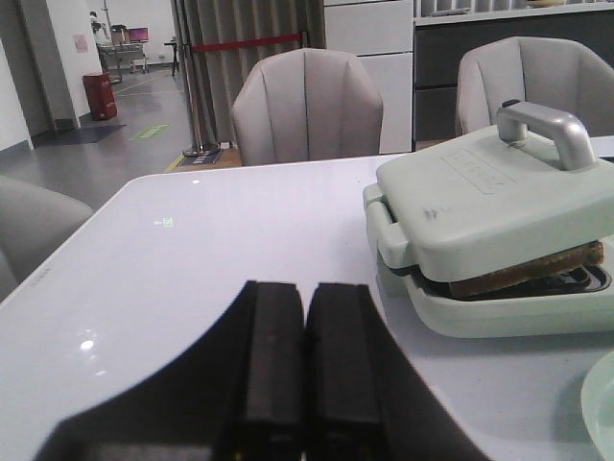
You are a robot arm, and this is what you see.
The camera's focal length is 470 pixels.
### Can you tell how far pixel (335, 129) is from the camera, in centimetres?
The depth is 158.5 cm.

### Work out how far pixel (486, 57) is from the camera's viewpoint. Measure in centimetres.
Approximately 131.5 cm.

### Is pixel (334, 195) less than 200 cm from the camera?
yes

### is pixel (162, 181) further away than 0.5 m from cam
yes

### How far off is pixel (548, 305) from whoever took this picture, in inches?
About 13.6 in from the camera.

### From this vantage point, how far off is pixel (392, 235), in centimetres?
39.6 cm or so.

